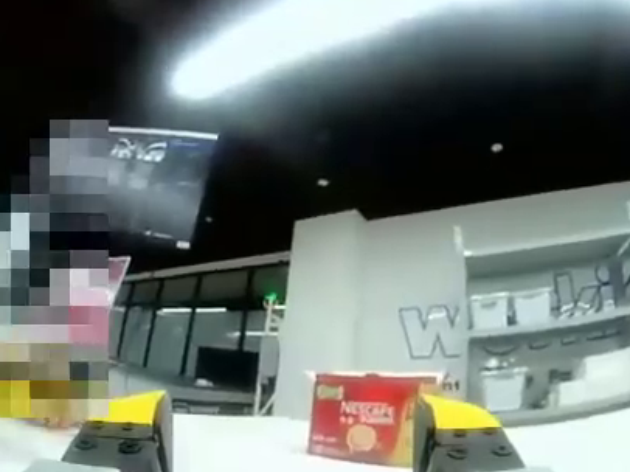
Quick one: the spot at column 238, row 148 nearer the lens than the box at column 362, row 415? No.
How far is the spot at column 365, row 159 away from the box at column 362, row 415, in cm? Approx. 236.2 cm.
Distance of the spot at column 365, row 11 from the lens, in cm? Approx. 139.7 cm.
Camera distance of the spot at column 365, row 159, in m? Approx. 2.660 m.
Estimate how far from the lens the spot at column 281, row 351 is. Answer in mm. Approx. 2946 mm.
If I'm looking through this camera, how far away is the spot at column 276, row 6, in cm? Approx. 150.3 cm.
